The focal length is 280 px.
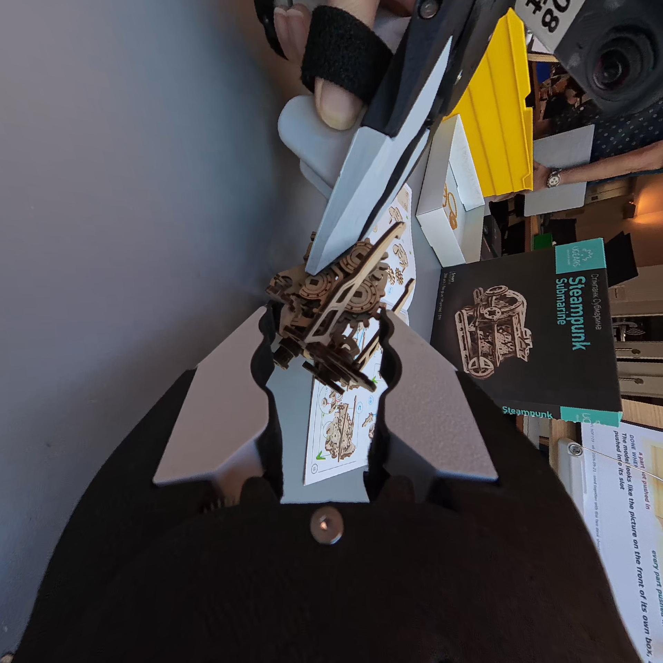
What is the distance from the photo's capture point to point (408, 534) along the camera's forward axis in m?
0.049

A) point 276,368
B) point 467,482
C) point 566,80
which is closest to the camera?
point 467,482

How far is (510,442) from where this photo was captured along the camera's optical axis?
0.068m

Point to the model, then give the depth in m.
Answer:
(329,315), 0.122 m

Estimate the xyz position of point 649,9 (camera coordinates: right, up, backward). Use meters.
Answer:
(0.113, 0.114, -0.099)

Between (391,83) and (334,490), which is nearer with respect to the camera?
(391,83)

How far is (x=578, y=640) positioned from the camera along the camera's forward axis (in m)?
0.038

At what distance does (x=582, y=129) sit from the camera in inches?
54.04

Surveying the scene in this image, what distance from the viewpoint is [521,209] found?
2141 mm

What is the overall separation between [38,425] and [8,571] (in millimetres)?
45

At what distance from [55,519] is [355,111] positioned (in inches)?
7.49

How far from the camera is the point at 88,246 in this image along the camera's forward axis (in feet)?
0.349

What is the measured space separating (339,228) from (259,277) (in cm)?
6.4

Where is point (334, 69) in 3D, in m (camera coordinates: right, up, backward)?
(0.001, 0.099, -0.106)

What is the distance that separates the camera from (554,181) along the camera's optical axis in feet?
4.792

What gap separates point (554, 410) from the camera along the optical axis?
257 millimetres

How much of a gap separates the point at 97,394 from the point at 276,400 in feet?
0.288

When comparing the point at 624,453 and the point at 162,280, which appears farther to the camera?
the point at 624,453
